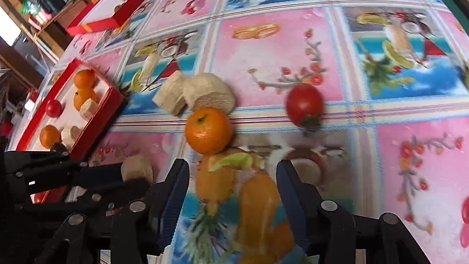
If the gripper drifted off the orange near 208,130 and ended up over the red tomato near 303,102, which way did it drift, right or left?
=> right
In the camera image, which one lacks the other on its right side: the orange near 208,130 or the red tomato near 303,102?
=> the red tomato
